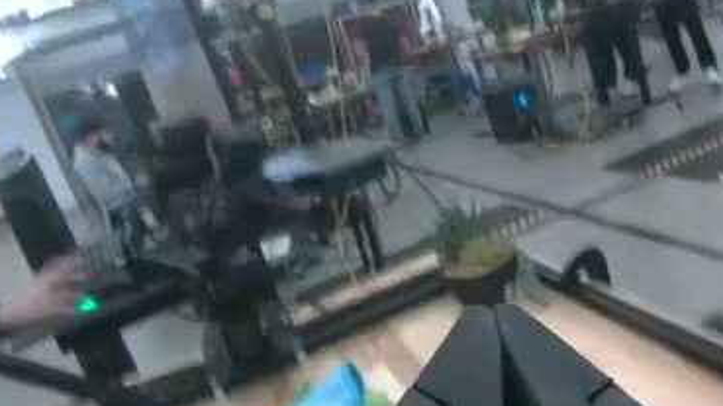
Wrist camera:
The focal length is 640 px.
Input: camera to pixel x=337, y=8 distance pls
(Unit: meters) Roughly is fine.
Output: 4.7
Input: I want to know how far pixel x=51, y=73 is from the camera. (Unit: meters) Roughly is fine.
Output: 4.2
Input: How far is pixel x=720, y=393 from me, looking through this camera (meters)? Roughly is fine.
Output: 0.5
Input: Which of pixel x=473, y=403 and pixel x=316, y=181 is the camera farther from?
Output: pixel x=316, y=181
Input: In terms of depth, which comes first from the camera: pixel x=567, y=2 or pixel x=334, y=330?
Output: pixel x=334, y=330
